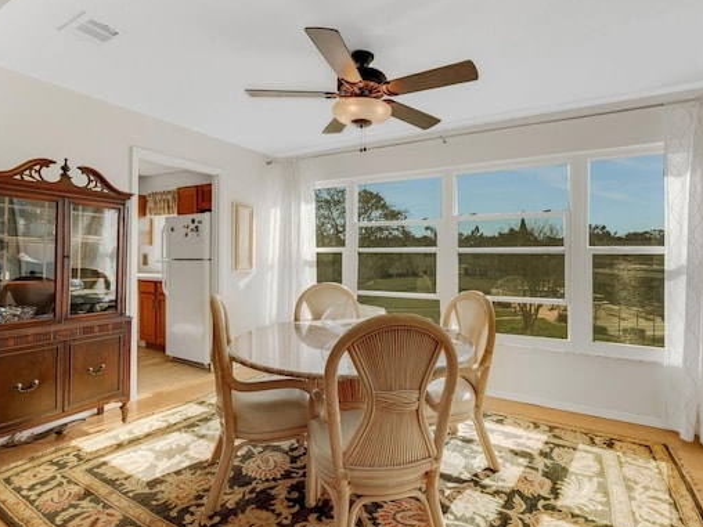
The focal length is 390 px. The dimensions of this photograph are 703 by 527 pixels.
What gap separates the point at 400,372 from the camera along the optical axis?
1.42 metres

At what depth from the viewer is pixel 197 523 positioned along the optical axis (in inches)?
74.4

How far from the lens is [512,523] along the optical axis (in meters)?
1.86

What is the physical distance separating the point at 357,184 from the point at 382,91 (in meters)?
2.32

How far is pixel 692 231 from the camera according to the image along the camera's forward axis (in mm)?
2673

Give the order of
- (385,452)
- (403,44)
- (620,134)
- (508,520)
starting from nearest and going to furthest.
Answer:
(385,452), (508,520), (403,44), (620,134)

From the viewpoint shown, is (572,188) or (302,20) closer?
(302,20)

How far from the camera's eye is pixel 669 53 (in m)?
2.33

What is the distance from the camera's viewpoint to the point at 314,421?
186 centimetres

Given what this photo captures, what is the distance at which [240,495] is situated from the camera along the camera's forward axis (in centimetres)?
211

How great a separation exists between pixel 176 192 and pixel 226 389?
414 centimetres

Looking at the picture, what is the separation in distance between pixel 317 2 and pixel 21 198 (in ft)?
7.10

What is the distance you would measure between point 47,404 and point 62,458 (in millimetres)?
353

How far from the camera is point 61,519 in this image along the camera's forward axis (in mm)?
1940

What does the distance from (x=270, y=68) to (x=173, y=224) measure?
2.78 m

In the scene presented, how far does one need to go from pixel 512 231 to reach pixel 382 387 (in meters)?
2.64

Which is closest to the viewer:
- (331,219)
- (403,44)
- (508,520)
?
(508,520)

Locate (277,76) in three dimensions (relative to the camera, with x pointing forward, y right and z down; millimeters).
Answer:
(2693, -509, -1295)

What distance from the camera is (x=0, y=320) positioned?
7.97 feet

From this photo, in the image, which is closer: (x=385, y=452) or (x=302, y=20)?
(x=385, y=452)

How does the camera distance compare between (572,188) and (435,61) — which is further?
(572,188)

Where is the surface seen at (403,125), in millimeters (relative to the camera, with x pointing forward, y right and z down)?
(3734, 506, -1340)

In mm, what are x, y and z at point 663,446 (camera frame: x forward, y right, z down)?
(2601, 2096, 1223)
